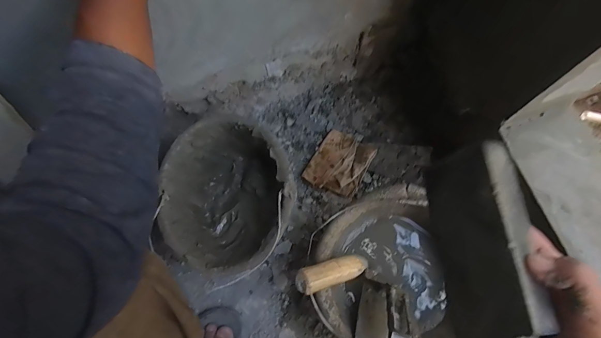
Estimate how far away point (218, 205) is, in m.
0.481
